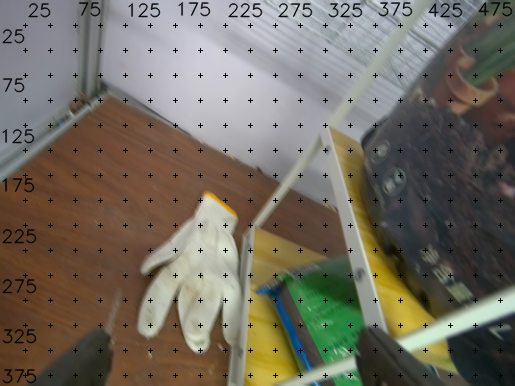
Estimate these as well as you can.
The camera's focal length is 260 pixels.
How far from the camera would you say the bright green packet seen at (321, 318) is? ~26.3 centimetres
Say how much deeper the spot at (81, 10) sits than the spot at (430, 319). ~22.0 centimetres
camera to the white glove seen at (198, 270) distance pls ~31.2 centimetres
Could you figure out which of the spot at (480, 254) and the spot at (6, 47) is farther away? the spot at (6, 47)
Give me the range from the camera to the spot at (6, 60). ~29.0 centimetres
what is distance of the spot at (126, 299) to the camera ~26.8 centimetres
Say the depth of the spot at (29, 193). ~28.2 centimetres
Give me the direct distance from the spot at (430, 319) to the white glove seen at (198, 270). ~23.0 centimetres
